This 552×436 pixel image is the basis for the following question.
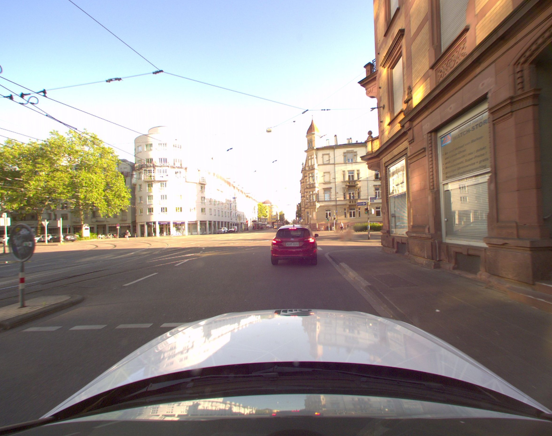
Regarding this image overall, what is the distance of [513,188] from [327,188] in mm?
45650

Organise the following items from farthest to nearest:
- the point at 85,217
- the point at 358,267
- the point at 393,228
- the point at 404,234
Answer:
the point at 85,217
the point at 393,228
the point at 404,234
the point at 358,267

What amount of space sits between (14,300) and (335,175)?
158 ft

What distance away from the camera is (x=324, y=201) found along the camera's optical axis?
160 feet

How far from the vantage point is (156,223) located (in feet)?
173

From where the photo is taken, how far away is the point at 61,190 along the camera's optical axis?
4241 cm

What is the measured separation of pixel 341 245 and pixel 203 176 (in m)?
49.5

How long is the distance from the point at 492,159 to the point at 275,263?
6456mm

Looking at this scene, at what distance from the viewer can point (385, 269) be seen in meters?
6.48

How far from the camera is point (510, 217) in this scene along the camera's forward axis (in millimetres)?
3974

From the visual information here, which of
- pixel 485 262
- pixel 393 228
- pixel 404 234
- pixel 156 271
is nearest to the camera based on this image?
pixel 485 262

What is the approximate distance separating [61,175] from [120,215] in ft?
60.8

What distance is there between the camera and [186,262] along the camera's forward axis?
9997 millimetres

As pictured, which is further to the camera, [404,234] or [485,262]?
[404,234]

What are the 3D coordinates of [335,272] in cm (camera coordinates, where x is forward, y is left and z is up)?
(726, -193, -173)

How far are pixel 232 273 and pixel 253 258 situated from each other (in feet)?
9.72

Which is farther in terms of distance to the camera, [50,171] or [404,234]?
[50,171]

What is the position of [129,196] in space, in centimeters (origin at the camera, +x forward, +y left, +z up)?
(5096, 3085, 437)

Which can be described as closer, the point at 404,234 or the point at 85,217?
the point at 404,234

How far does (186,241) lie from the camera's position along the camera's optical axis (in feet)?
86.6

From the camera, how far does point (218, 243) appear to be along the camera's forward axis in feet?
69.4

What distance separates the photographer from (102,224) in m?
62.0

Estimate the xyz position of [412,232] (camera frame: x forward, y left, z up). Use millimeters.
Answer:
(7303, -4526, -468)
